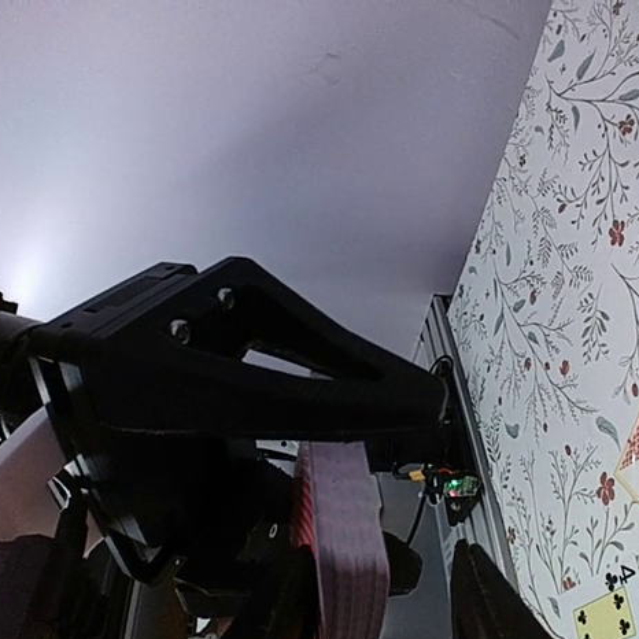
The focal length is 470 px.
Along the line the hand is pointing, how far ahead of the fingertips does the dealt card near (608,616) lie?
~2.4in

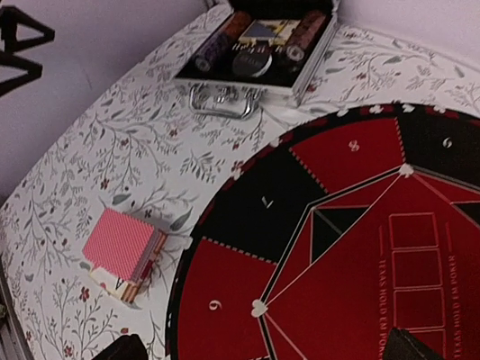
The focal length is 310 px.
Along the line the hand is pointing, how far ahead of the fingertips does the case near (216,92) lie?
~15.0in

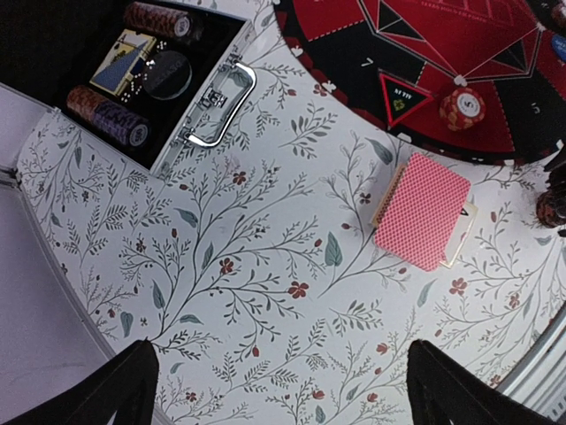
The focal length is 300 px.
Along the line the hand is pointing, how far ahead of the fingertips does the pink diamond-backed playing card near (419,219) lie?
~6.0in

